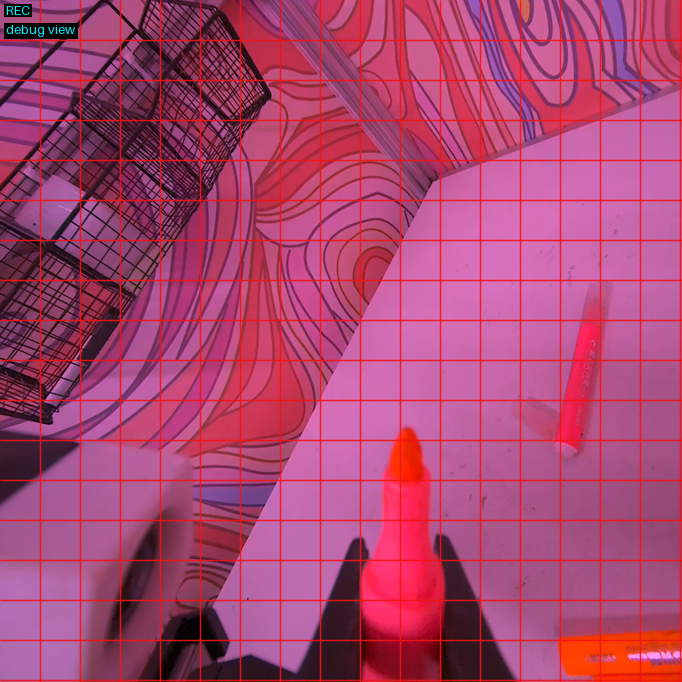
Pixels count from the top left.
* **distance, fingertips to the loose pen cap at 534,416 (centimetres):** 23
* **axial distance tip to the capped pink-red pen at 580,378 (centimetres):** 17
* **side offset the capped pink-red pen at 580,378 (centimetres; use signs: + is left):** -14
